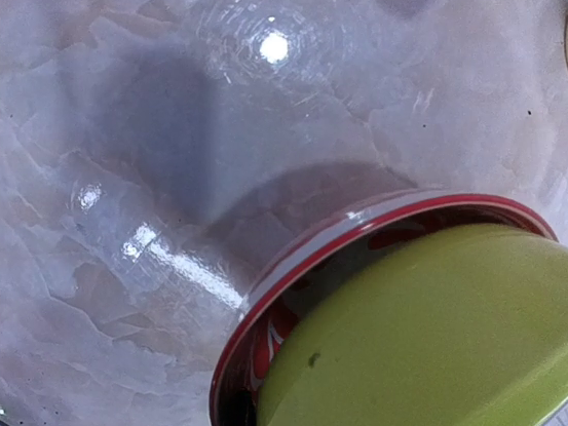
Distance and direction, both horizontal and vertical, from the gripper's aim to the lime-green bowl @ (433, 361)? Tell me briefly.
0.027m right and 0.042m up.
